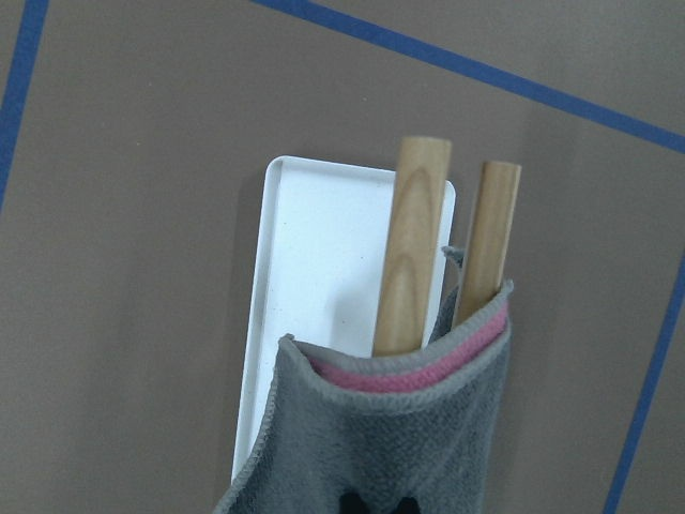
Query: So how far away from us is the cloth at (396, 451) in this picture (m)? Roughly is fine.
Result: It's 0.13 meters away.
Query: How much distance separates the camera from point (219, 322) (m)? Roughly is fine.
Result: 0.27 meters.
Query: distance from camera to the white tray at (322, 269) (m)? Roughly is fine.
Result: Estimated at 0.28 meters.
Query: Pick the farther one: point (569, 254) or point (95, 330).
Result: Point (569, 254) lies farther out.
